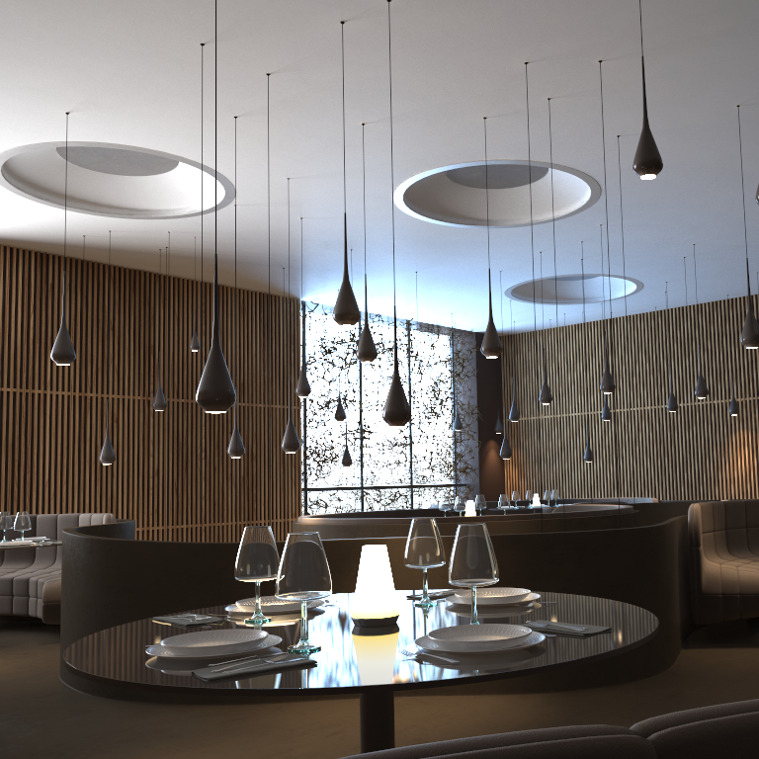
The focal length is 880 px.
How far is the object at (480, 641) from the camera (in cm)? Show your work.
Opposite edges: (415, 642), (546, 636)
Physical size ≈ 33.0 cm
Apparent size = sqrt((546 - 415)^2 + (642 - 636)^2) = 131 px
Depth = focal length * physical size / apparent size = 880 * 33.0 / 131 = 221.7 cm
